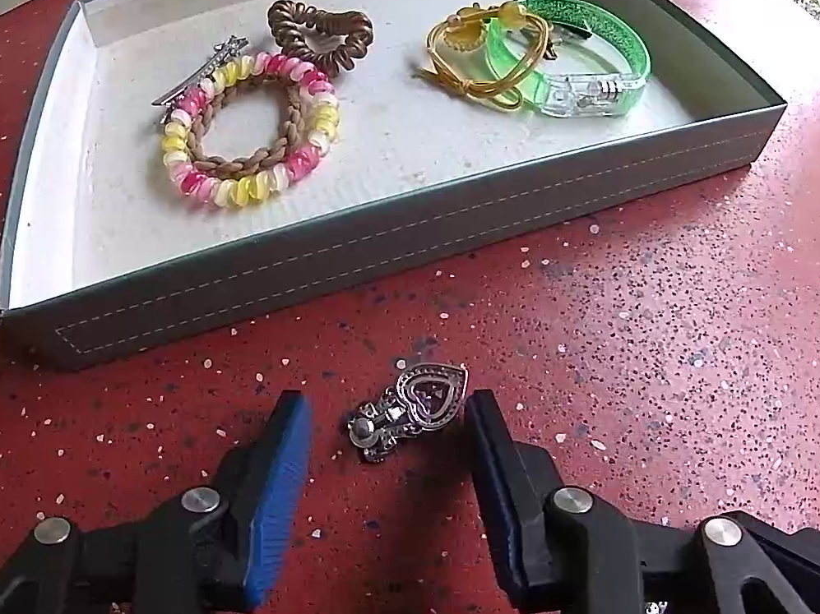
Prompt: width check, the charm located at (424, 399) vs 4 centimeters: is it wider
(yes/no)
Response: no

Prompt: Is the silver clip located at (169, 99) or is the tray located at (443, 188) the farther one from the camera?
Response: silver clip

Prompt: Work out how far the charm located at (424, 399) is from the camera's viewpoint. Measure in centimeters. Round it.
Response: 13

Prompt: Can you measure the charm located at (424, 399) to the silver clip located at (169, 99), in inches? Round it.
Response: 6

